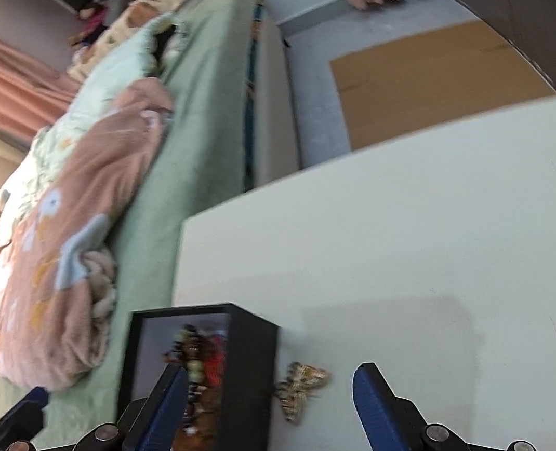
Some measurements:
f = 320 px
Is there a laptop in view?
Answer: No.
The white table @ (445,243) and point (124,53): which is further from the camera?
Answer: point (124,53)
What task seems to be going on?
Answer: Picking up a small gold trinket, perhaps to box it.
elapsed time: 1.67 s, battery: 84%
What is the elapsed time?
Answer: The elapsed time is 1.67 s.
Is the black box @ (247,398) in excess of 3 inches from the lens? Yes or no?
Answer: yes
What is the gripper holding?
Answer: Nothing visible.
Who's farther from the camera here, point (37,369) or point (248,381)?
Answer: point (37,369)
Tell me the distance from the viewpoint to point (368,389).
Answer: 3.5 inches
